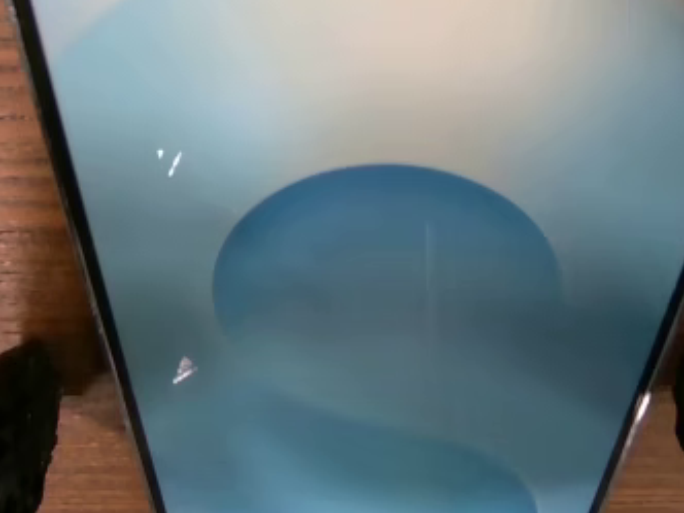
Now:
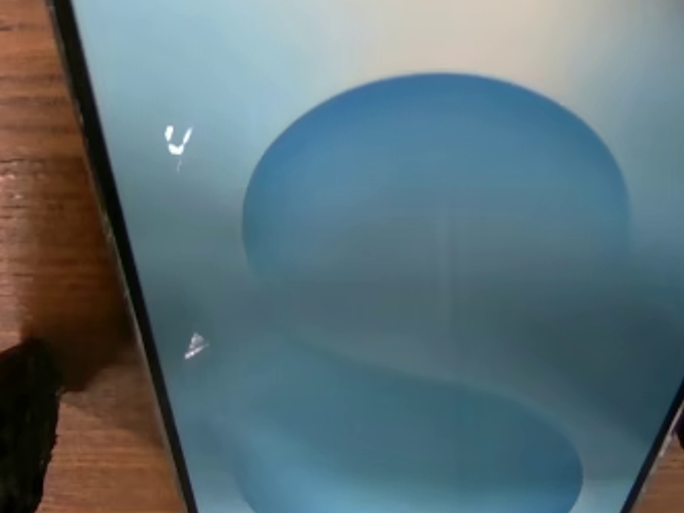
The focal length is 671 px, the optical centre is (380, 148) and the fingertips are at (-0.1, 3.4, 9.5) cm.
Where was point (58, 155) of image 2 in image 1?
[46, 227]
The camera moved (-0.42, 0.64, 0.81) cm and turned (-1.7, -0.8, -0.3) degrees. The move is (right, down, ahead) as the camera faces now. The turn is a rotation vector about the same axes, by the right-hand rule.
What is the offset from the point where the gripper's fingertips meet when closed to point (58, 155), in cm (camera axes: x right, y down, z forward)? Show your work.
Same point in image 1: (46, 227)
Lens distortion: small
Corrected for the turn = (46, 227) rotated by (1.7, 0.8, 0.3) degrees = (58, 205)
Parallax in y = 205 − 155 = 50 px
Pixels from centre = 205 − 148 = 57 px
Depth = (focal length × move down − pixels from centre × move ahead) ÷ parallax = (671 × 0.64 − 57 × 0.81) ÷ 50 = (429.44 − 46.17) ÷ 50 = 383.27 ÷ 50 = 7.7 cm
Right of the camera = (x − centre x) × depth ÷ focal length = (58 − 380) × 7.7 ÷ 671 = -3.7 cm
Down from the camera = (y − centre y) × depth ÷ focal length = (155 − 148) × 7.7 ÷ 671 = 0.1 cm
From the fingertips = (right, down, depth) − fingertips = (-3.7, 0.1, 7.7) − (-0.1, 3.4, 9.5) = (-3.6, -3.3, -1.8) cm
Between the fingers? no
